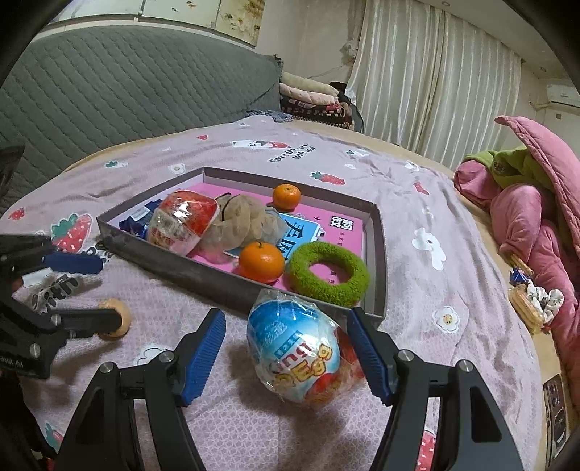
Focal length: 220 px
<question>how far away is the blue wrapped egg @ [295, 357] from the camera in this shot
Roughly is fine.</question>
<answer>9 cm</answer>
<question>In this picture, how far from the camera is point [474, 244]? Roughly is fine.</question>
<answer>30 cm</answer>
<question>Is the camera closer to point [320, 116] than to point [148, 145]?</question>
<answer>no</answer>
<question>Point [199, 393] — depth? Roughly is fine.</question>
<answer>7 cm</answer>
